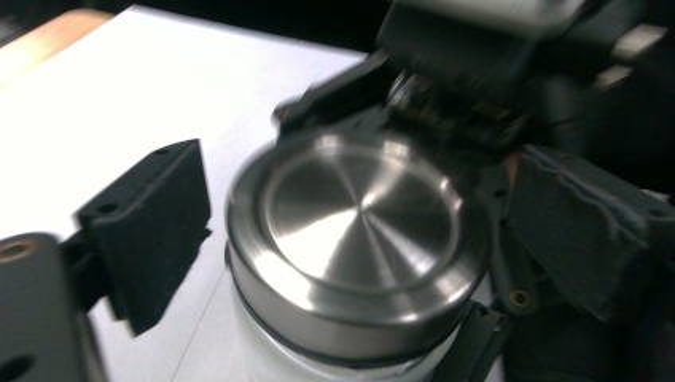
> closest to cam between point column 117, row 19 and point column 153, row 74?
Point column 153, row 74.
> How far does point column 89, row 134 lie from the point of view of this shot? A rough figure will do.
About 329 millimeters.
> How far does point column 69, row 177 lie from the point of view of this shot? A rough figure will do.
About 294 millimeters.
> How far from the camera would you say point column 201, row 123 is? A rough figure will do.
About 354 millimeters.
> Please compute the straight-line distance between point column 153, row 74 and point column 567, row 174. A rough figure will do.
About 443 millimeters.
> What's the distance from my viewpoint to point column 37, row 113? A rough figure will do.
About 341 millimeters.
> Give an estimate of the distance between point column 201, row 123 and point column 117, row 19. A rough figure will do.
About 265 millimeters.
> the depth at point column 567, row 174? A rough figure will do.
About 72 millimeters.
